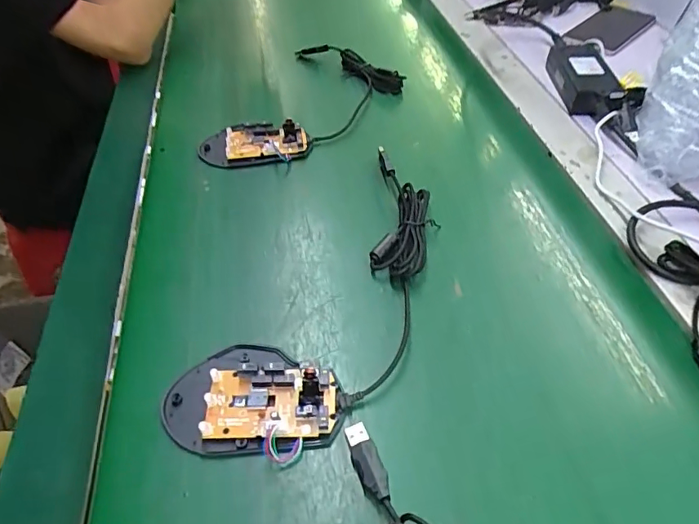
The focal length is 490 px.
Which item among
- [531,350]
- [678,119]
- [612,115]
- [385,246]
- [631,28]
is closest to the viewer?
[531,350]

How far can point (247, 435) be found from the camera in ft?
0.949

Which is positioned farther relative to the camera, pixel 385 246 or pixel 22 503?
pixel 385 246

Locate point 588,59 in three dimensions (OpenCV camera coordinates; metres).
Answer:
(0.266, -0.225, 0.541)

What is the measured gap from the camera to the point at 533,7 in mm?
681

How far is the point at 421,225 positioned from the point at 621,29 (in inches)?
19.16

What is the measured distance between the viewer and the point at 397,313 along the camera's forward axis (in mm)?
362

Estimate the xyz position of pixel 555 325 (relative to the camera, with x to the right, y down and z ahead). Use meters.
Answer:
(0.149, 0.046, 0.351)

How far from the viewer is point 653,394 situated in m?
0.312

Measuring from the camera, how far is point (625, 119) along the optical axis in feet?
1.625

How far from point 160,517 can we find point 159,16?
0.775m

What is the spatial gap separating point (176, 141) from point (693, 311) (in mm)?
493

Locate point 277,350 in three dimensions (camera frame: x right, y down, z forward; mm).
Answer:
(-50, 61, 335)

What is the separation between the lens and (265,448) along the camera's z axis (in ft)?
0.941

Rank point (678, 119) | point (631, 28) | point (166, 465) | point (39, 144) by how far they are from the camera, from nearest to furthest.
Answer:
point (166, 465), point (678, 119), point (631, 28), point (39, 144)

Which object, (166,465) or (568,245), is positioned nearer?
(166,465)

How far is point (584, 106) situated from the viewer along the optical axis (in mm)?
512

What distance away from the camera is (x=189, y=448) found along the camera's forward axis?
29.0cm

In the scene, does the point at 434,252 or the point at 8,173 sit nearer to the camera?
the point at 434,252

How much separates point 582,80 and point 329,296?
375mm

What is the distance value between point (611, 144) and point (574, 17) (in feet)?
0.974

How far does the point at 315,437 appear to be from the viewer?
0.289 metres

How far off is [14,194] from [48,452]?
2.215 feet
